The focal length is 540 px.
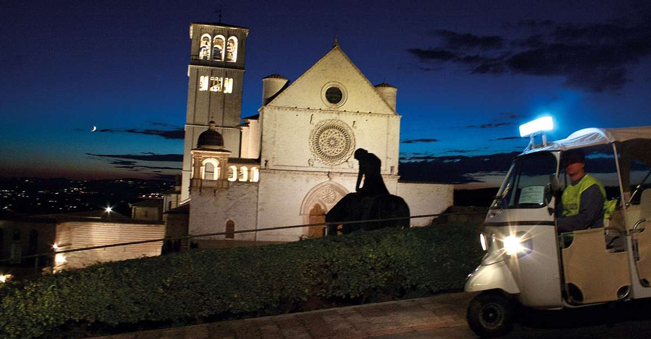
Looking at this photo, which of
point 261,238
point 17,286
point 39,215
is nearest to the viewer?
point 17,286

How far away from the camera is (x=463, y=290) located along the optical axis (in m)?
8.31

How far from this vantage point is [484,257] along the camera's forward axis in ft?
20.3

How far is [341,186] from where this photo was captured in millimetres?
32188

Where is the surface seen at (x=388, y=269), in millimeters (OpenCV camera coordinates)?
(931, 1477, 8016)

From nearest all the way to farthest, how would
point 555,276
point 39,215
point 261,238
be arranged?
point 555,276
point 261,238
point 39,215

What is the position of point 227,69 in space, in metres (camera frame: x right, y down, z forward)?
(-7.34, -7.50, 40.68)

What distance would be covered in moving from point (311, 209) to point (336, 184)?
209 cm

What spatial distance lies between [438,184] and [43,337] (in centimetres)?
2830

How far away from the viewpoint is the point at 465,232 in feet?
27.8

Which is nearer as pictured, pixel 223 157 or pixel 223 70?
pixel 223 157

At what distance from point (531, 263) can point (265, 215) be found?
84.1 ft

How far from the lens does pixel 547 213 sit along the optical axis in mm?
5712

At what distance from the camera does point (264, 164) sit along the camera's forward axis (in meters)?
31.4

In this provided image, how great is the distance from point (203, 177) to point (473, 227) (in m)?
24.2

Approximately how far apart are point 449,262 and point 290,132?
79.9 feet

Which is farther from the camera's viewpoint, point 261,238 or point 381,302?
point 261,238

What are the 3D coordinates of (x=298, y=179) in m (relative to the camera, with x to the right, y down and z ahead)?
(-1.56, 0.56, 31.62)

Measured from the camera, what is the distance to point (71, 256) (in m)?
33.7

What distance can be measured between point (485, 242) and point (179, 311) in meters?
4.06

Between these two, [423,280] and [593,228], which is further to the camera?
[423,280]

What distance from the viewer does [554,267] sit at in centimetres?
574

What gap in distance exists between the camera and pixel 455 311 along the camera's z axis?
7.00 m
